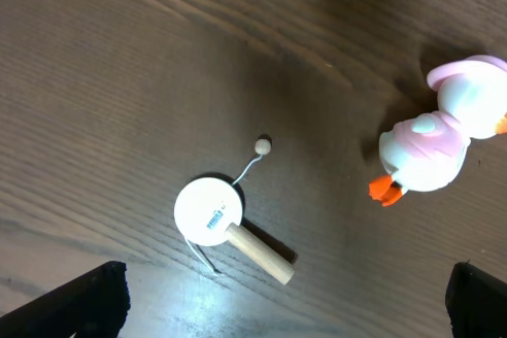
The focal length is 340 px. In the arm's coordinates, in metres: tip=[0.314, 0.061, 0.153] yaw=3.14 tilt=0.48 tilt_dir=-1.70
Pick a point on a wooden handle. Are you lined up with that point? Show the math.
Wooden handle: pixel (244, 240)
Where the gripper would land: (266, 210)
Offset right in the image ~ -0.016 m
Offset up in the image ~ -0.021 m
Image right, in the arm's axes = (cos(yaw), sin(yaw)) = (cos(3.14), sin(3.14)) = (-1.000, 0.002)
Image up, in the arm's axes = (-sin(yaw), cos(yaw)) = (-0.002, -1.000)
Move = offset right * image right + offset up * image up = -0.016 * (-1.000, 0.002) + (-0.021) * (-0.002, -1.000) = (0.016, 0.021) m
Target = tip + move = (0.314, 0.061) + (0.016, 0.021) = (0.330, 0.082) m
Distance to move = sqrt(0.016**2 + 0.021**2) = 0.026 m
Lined up (within 0.02 m)? 0.026 >= 0.02, so no
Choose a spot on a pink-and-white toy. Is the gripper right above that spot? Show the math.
Pink-and-white toy: pixel (482, 94)
Where the gripper would land: (266, 210)
Offset right in the image ~ 0.137 m
Offset up in the image ~ 0.081 m
Image right, in the arm's axes = (cos(yaw), sin(yaw)) = (cos(3.14), sin(3.14)) = (-1.000, 0.002)
Image up, in the arm's axes = (-sin(yaw), cos(yaw)) = (-0.002, -1.000)
Move = offset right * image right + offset up * image up = 0.137 * (-1.000, 0.002) + 0.081 * (-0.002, -1.000) = (-0.137, -0.081) m
Target = tip + move = (0.314, 0.061) + (-0.137, -0.081) = (0.177, -0.020) m
Distance to move = sqrt((-0.137)**2 + (-0.081)**2) = 0.159 m
Lined up (within 0.02 m)? 0.159 >= 0.02, so no
